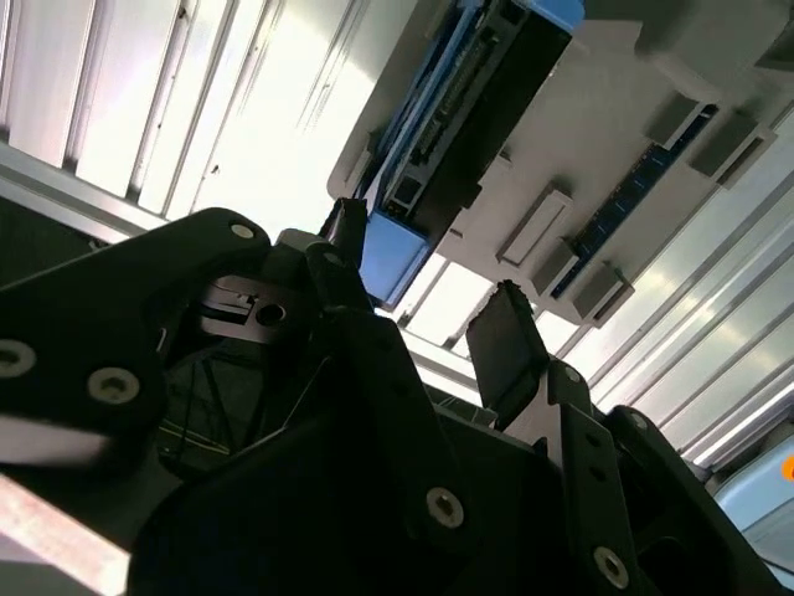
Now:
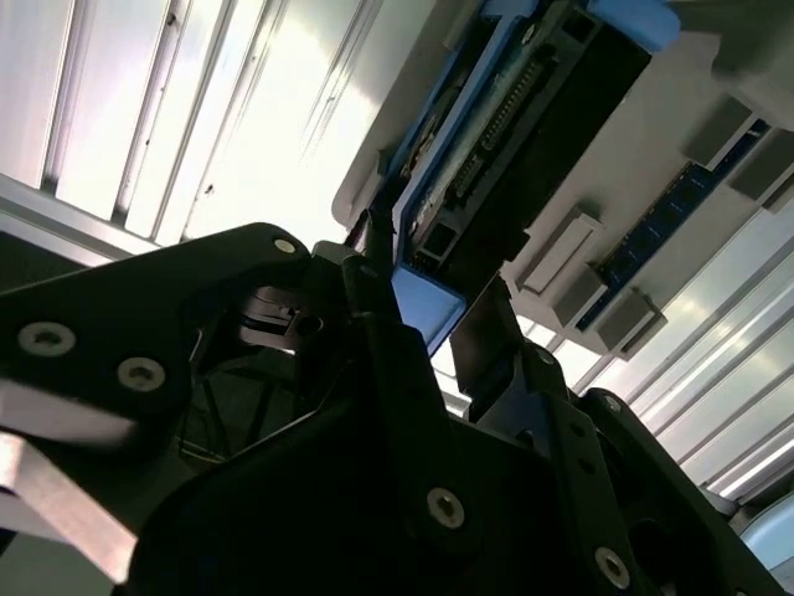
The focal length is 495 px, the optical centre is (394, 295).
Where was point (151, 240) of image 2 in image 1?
[162, 216]
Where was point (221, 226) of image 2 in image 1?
[226, 203]
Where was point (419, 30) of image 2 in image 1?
[405, 23]
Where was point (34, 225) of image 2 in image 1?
[55, 202]
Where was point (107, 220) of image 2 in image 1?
[122, 197]
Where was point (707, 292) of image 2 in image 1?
[675, 266]
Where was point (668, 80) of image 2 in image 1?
[629, 67]
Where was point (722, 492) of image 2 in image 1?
[696, 459]
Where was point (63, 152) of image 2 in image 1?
[83, 133]
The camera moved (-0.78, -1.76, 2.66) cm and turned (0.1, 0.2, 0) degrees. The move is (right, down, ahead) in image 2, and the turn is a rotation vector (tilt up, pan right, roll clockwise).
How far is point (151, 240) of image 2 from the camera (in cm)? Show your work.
Same point in image 1: (162, 216)
Lens distortion: small
Corrected for the turn = (162, 216) rotated by (-0.1, -0.2, 0) degrees = (160, 217)
Shift in y = 217 − 240 = -23 px
Pixels from centre = 217 − 295 = -78 px
Depth = (focal length × move down − pixels from centre × move ahead) / shift = (495 × (-1.76) − (-78) × 2.66) / (-23) = (-871.2 − (-207.48)) / (-23) = -663.72 / (-23) = 28.9 cm
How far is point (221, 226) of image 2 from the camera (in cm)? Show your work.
Same point in image 1: (226, 203)
Lens distortion: small
Corrected for the turn = (226, 203) rotated by (-0.1, -0.2, 0) degrees = (224, 204)
Shift in y = 204 − 226 = -22 px
Pixels from centre = 204 − 295 = -91 px
Depth = (focal length × move down − pixels from centre × move ahead) / shift = (495 × (-1.76) − (-91) × 2.66) / (-22) = (-871.2 − (-242.06)) / (-22) = -629.14 / (-22) = 28.6 cm
